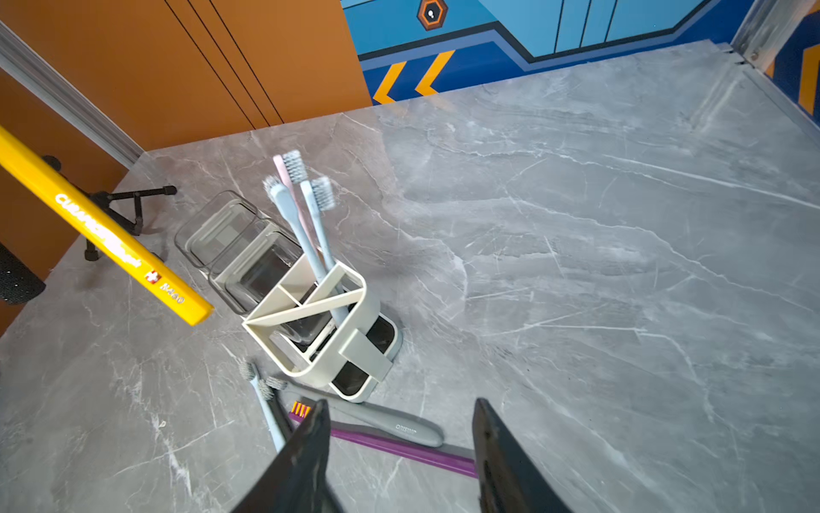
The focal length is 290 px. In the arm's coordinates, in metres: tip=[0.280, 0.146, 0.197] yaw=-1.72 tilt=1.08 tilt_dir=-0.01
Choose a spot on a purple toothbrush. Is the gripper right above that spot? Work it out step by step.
Purple toothbrush: at (399, 448)
Where the gripper would land: (458, 444)
Offset right in the picture ≈ -0.049 m
Offset up in the picture ≈ -0.003 m
Picture right, in the arm's axes = (cos(yaw), sin(yaw)) = (cos(-1.72), sin(-1.72)) = (-0.149, -0.989)
Picture up, in the arm's axes = (-sin(yaw), cos(yaw)) = (0.989, -0.149)
Move = offset right · picture right + offset up · picture up = -0.049 · (-0.149, -0.989) + (-0.003) · (0.989, -0.149) = (0.004, 0.049) m
Goal = tip + move = (0.280, 0.146) + (0.004, 0.049) = (0.284, 0.195) m
Length of the move = √(0.004² + 0.049²) = 0.049 m
Lined up (within 0.02 m)? 0.049 ≥ 0.02, so no
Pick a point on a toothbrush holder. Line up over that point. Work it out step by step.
Toothbrush holder: at (355, 355)
Where the gripper would land: (458, 444)
Offset right in the picture ≈ -0.065 m
Offset up in the picture ≈ 0.051 m
Picture right, in the arm's axes = (cos(yaw), sin(yaw)) = (cos(-1.72), sin(-1.72)) = (-0.149, -0.989)
Picture up, in the arm's axes = (-sin(yaw), cos(yaw)) = (0.989, -0.149)
Move = offset right · picture right + offset up · picture up = -0.065 · (-0.149, -0.989) + 0.051 · (0.989, -0.149) = (0.060, 0.057) m
Goal = tip + move = (0.280, 0.146) + (0.060, 0.057) = (0.340, 0.203) m
Length of the move = √(0.060² + 0.057²) = 0.083 m
Lined up before the move (within 0.02 m)? 0.083 ≥ 0.02, so no
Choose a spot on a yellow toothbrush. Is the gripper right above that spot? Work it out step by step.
Yellow toothbrush: at (111, 234)
Where the gripper would land: (458, 444)
Offset right in the picture ≈ -0.142 m
Offset up in the picture ≈ 0.074 m
Picture right, in the arm's axes = (cos(yaw), sin(yaw)) = (cos(-1.72), sin(-1.72)) = (-0.149, -0.989)
Picture up, in the arm's axes = (-sin(yaw), cos(yaw)) = (0.989, -0.149)
Move = offset right · picture right + offset up · picture up = -0.142 · (-0.149, -0.989) + 0.074 · (0.989, -0.149) = (0.094, 0.129) m
Goal = tip + move = (0.280, 0.146) + (0.094, 0.129) = (0.374, 0.275) m
Length of the move = √(0.094² + 0.129²) = 0.160 m
Lined up (within 0.02 m)? 0.160 ≥ 0.02, so no
